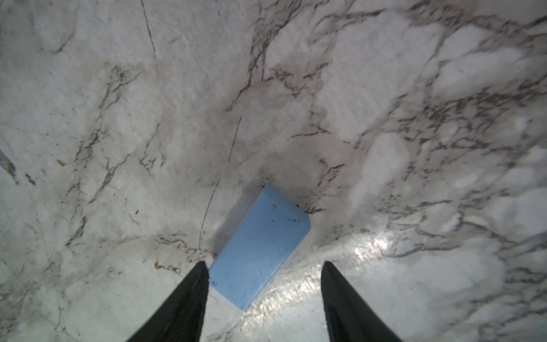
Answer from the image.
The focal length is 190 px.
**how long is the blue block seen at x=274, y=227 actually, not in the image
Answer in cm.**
about 6.1 cm

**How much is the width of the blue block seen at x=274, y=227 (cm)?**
about 2.8 cm

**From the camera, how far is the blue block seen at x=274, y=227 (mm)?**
about 94 mm

